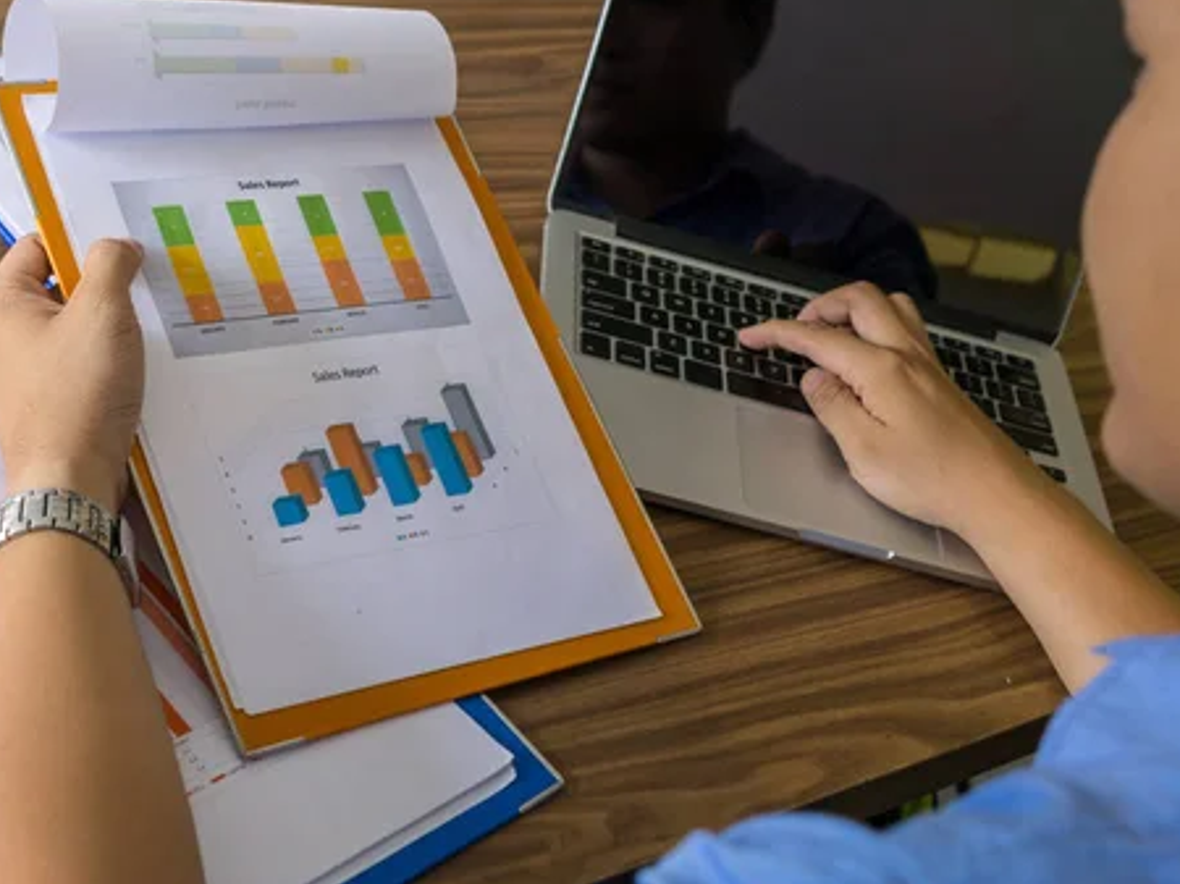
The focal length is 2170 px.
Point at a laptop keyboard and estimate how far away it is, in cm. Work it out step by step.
Position in the image: (725, 305)
Edges: (583, 295), (1044, 410)
Apparent size = √((1044 − 583)² + (410 − 295)²) = 475 px
Physical size ≈ 21.0 cm
Distance from the camera = focal length × physical size / apparent size = 2170 × 21.0 / 475 = 95.9 cm
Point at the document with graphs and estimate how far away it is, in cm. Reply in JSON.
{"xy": [331, 355], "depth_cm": 84.6}
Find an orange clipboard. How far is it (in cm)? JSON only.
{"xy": [433, 680], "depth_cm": 78.3}
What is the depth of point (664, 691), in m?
0.812
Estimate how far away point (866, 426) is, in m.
0.914
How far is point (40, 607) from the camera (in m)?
0.723
